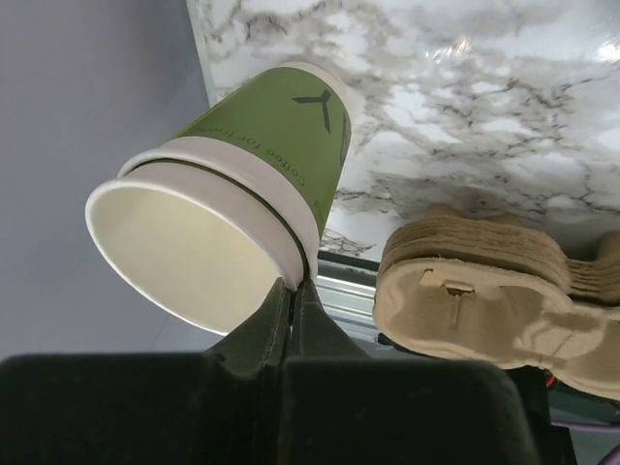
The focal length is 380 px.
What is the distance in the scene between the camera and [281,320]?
0.323 feet

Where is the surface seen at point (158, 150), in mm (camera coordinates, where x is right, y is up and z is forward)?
(-51, 28, 124)

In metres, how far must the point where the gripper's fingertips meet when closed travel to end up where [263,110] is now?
0.072

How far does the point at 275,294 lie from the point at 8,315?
16.0cm

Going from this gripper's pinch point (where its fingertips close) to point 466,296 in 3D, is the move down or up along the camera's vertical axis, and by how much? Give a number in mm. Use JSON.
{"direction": "down", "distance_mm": 24}

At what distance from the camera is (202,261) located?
0.177 m

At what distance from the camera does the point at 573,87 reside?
0.189 metres

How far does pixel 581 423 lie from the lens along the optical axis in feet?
1.272

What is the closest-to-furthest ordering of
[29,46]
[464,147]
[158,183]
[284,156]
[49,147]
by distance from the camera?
[158,183]
[284,156]
[29,46]
[49,147]
[464,147]

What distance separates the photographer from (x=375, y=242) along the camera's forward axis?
0.999ft

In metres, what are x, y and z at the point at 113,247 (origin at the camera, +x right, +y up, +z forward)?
(-0.079, -0.004, 0.150)

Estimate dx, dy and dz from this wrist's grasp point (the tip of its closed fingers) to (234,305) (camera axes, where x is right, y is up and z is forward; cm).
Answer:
(-2.8, -1.2, 2.1)

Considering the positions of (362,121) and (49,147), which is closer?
(49,147)

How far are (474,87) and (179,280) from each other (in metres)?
0.181

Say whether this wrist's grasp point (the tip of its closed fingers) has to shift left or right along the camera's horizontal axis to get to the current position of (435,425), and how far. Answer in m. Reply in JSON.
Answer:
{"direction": "right", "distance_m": 0.016}

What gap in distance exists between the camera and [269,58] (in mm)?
226

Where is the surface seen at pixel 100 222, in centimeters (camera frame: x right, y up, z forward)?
(-7.8, 0.5, 13.8)

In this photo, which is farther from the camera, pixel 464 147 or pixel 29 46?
pixel 464 147

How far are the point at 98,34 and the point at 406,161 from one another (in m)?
0.189

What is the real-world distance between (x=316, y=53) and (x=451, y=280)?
0.571 feet

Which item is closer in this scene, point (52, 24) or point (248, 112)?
point (248, 112)

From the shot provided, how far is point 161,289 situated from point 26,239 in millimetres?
83

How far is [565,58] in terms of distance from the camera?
0.597ft

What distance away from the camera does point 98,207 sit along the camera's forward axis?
130 mm

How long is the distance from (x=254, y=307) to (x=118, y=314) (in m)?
0.154

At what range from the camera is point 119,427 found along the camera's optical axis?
3.0 cm

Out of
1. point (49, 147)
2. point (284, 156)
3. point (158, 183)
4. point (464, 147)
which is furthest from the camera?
point (464, 147)
